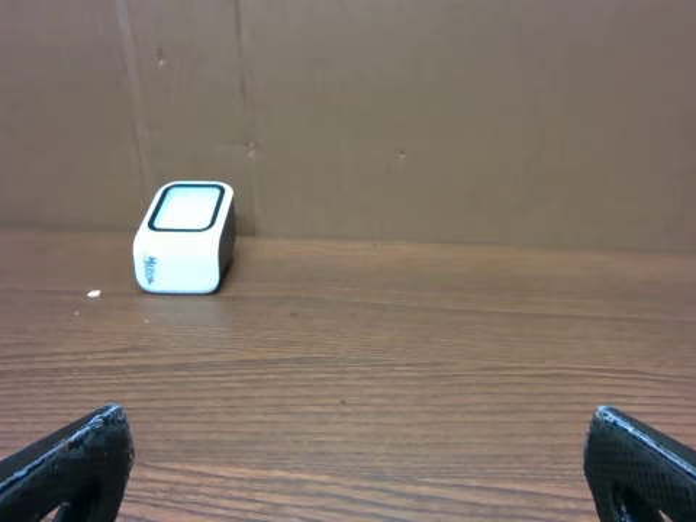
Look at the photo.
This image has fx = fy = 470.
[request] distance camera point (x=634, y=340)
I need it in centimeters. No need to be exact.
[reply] 43 cm
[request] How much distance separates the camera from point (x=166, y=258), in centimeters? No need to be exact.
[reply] 49 cm
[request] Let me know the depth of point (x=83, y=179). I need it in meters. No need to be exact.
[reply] 0.64 m
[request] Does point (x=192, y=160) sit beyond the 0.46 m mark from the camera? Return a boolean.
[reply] true
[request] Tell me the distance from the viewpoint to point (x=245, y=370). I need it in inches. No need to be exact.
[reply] 15 in
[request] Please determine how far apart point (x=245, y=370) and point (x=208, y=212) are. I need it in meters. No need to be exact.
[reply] 0.20 m
